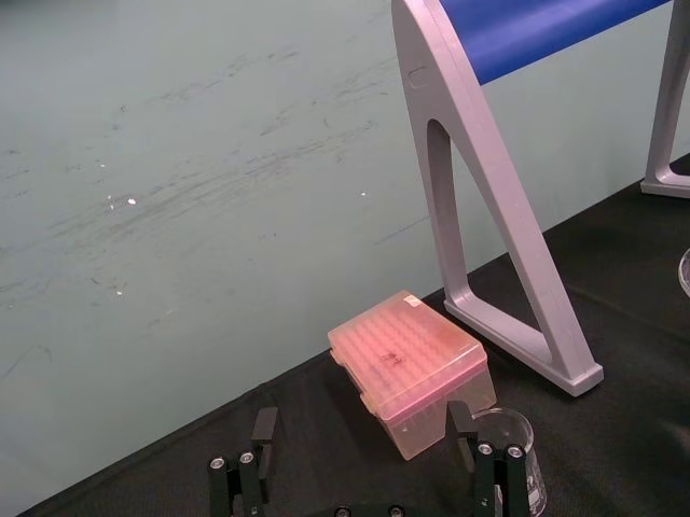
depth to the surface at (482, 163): 26 cm
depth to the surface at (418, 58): 27 cm
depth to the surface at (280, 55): 61 cm
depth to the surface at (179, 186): 62 cm
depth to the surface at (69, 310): 63 cm
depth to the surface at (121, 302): 65 cm
